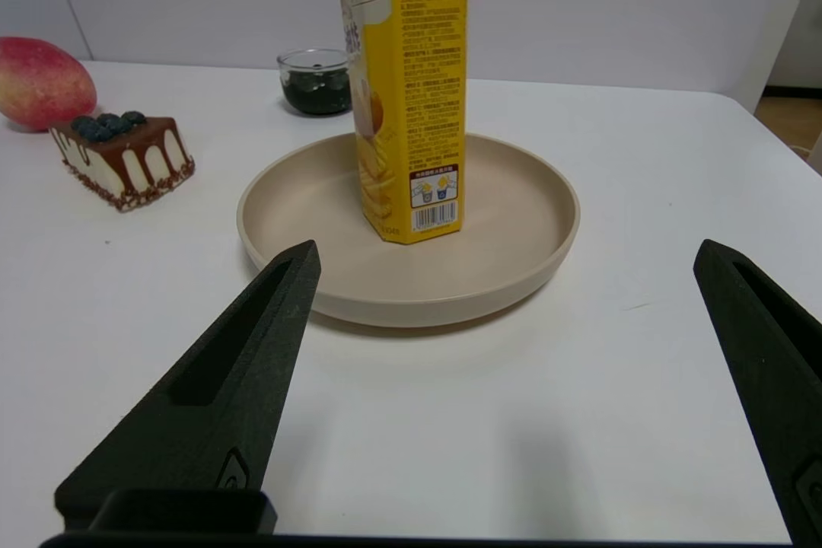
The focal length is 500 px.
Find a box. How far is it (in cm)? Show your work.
Location: (410, 129)
Edges: (355, 122), (464, 122)
Span in the image = 464 - 355 = 109 px
Real span ≈ 6.4 cm
Depth = focal length · real span / span in the image = 500 · 6.4 / 109 = 29.4 cm
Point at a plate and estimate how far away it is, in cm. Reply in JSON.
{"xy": [505, 250], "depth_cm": 32.7}
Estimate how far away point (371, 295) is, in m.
0.289
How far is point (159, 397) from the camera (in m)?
0.078
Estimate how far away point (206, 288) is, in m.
0.294
